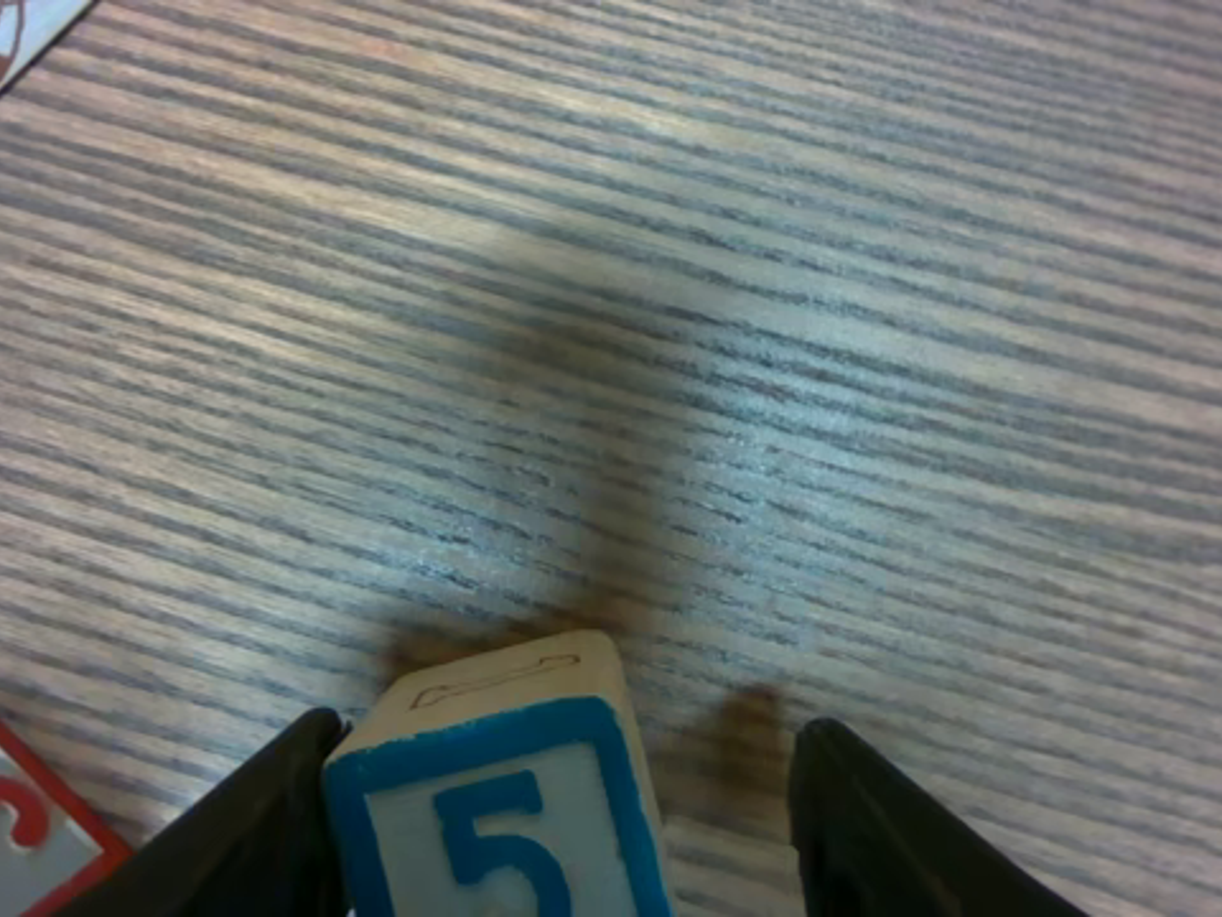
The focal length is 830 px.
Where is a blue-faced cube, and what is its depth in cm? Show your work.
Location: (484, 780)
Opposite edges: (337, 837), (645, 768)
Size in the image = sqrt((645 - 337)**2 + (837 - 768)**2) = 316 px
Actual size ~ 2.9 cm
Distance = focal length * actual size / size in the image = 830 * 2.9 / 316 = 7.6 cm
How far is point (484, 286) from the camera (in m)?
0.111
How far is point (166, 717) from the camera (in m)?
0.111
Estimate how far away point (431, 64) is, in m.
0.112
